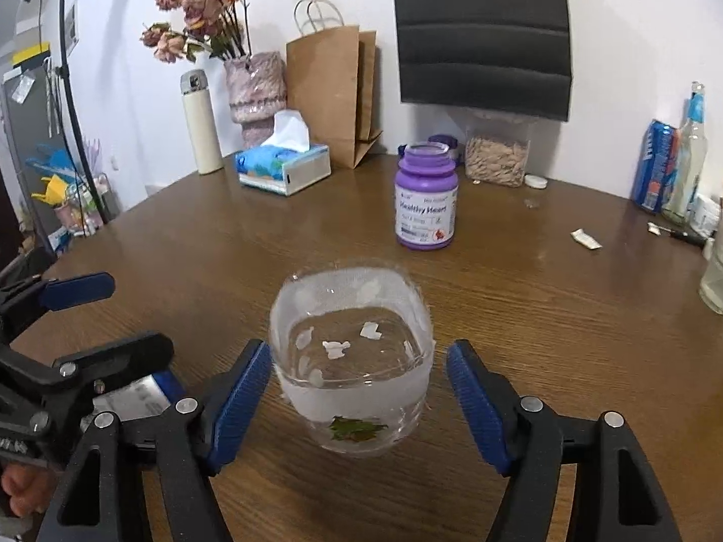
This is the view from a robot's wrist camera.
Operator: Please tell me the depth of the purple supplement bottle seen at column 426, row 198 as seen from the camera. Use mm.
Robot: 278 mm, roughly.
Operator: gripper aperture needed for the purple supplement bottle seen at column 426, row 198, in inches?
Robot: 2.4 in wide.
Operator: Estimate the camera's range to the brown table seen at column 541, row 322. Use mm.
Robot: It's about 220 mm away.
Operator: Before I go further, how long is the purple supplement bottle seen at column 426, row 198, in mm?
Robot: 108 mm.
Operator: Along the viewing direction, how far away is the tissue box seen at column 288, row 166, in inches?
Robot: 17.0 in.
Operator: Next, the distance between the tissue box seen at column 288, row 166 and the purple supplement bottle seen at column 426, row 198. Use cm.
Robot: They're about 23.9 cm apart.
